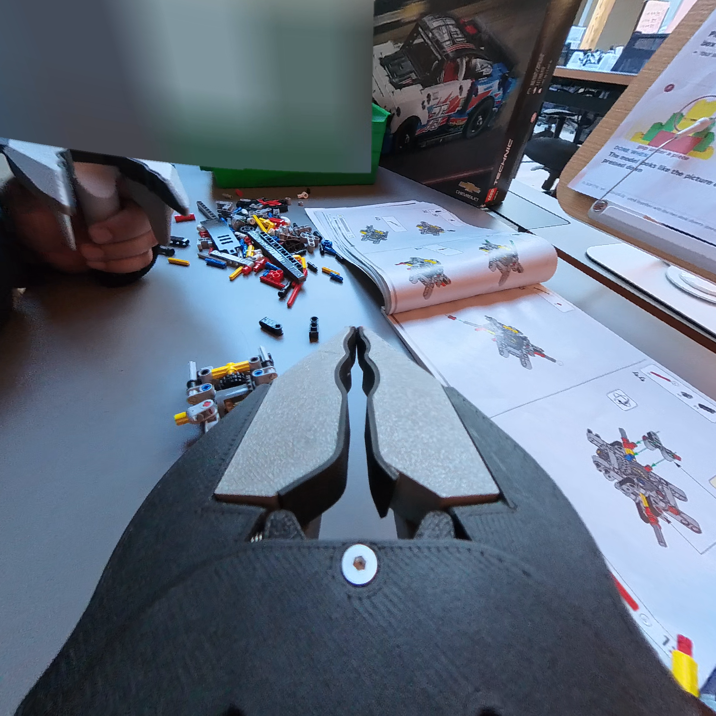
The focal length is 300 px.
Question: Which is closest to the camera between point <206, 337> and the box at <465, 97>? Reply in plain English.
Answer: For point <206, 337> versus the box at <465, 97>, closer to the camera is point <206, 337>.

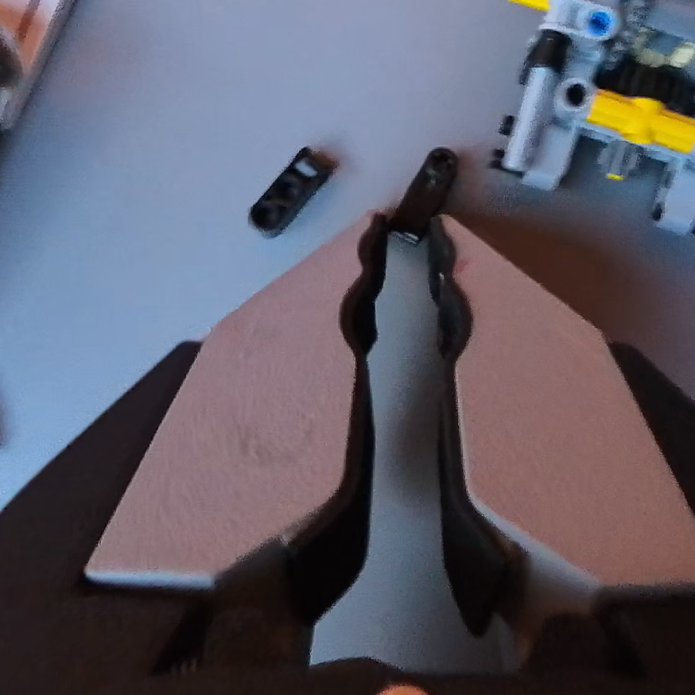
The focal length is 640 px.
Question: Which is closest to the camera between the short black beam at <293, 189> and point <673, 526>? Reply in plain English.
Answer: For the short black beam at <293, 189> versus point <673, 526>, closer to the camera is point <673, 526>.

